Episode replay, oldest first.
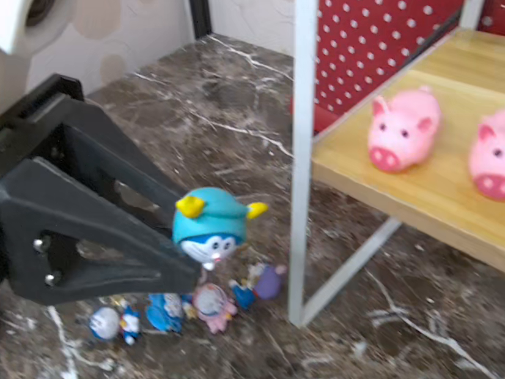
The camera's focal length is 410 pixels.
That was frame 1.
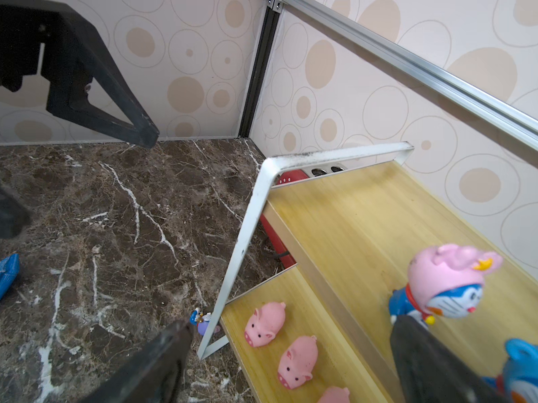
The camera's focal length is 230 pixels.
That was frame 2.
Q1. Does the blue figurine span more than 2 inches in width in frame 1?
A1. No

